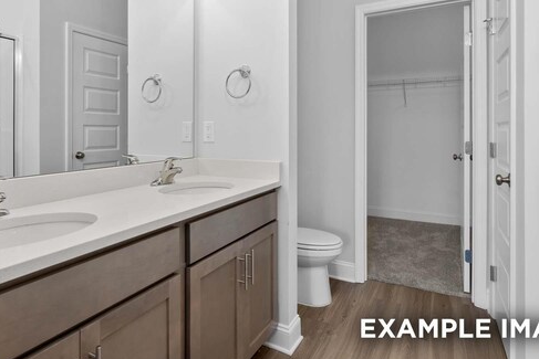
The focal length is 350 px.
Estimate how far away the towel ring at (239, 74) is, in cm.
191.8
